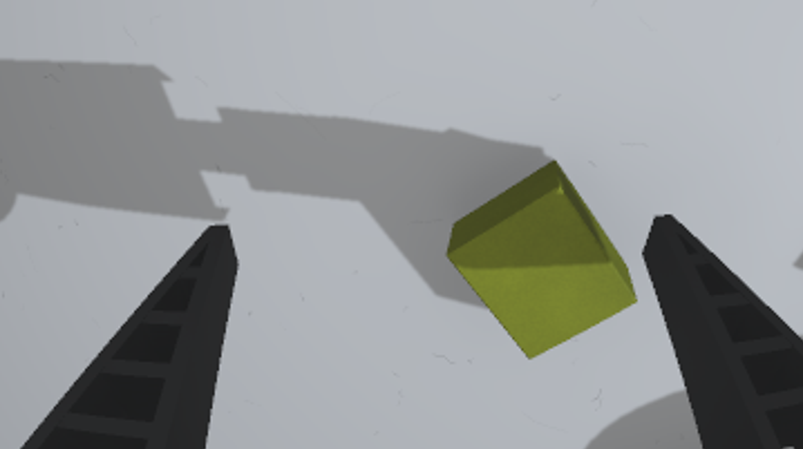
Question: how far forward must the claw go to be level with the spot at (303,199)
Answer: Close to 3.1 cm.

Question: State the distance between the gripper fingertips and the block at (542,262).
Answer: It's 2.3 cm.

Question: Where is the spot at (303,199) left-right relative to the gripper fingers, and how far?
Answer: I'd say 3.3 cm to the left.

